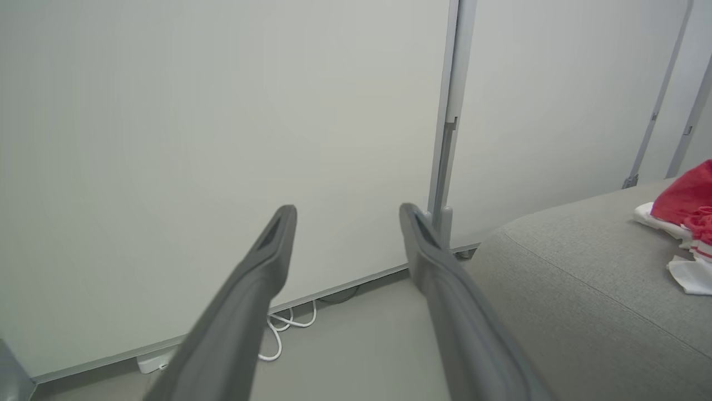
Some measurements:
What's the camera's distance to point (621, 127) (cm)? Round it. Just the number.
107

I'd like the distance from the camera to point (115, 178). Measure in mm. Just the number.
450

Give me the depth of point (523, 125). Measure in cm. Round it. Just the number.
83

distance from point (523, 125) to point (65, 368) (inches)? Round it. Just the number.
51

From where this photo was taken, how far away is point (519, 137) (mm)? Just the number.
845

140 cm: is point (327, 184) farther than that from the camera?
no

